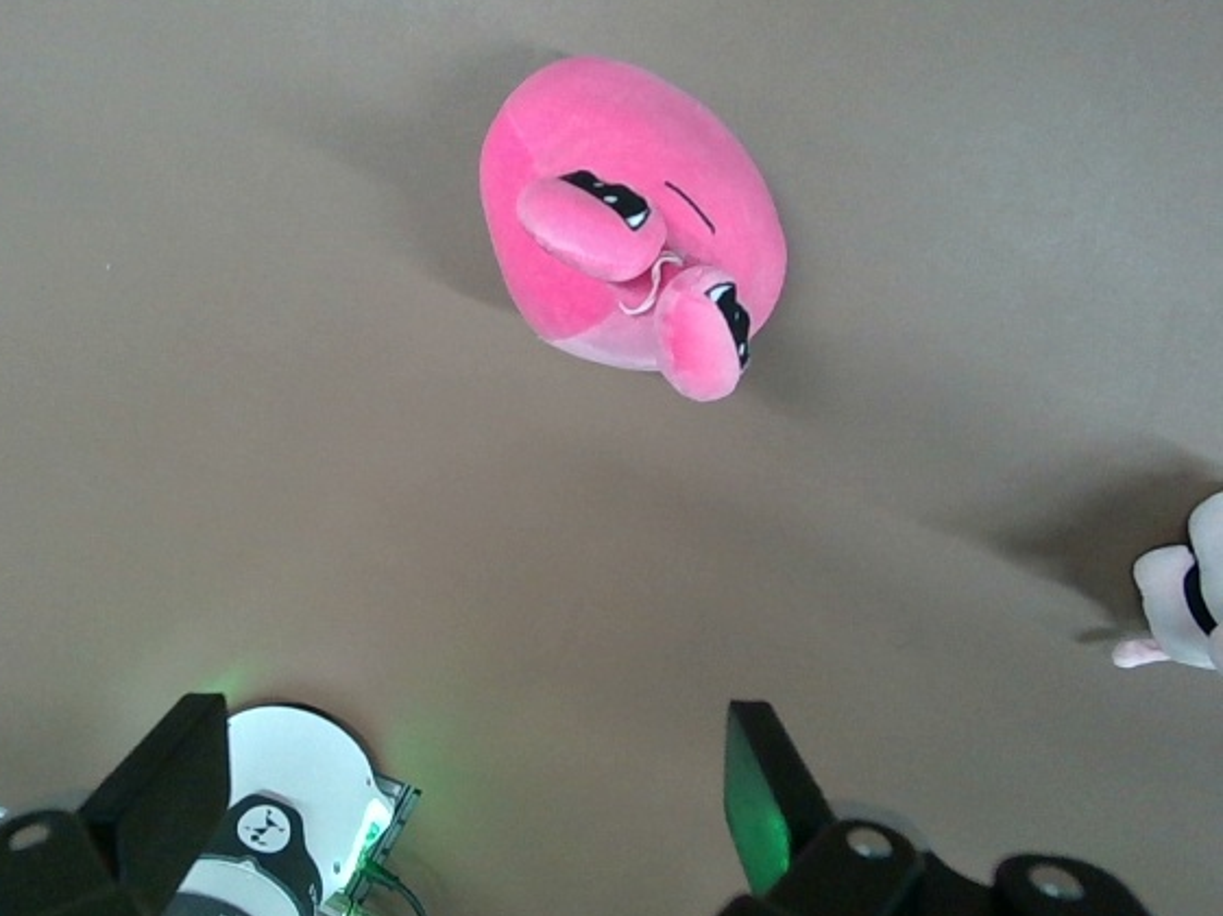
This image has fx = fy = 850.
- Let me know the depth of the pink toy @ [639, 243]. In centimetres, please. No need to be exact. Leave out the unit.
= 34
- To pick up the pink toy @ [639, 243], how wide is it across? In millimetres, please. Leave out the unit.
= 174
